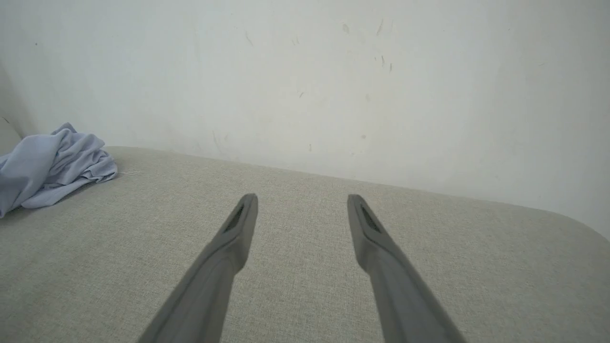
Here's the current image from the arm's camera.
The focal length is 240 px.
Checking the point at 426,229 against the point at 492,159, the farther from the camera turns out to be the point at 492,159.
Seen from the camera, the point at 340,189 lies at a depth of 42.3 cm.
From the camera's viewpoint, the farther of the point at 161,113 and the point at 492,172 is the point at 161,113.
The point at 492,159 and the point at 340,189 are 35.9 cm apart.
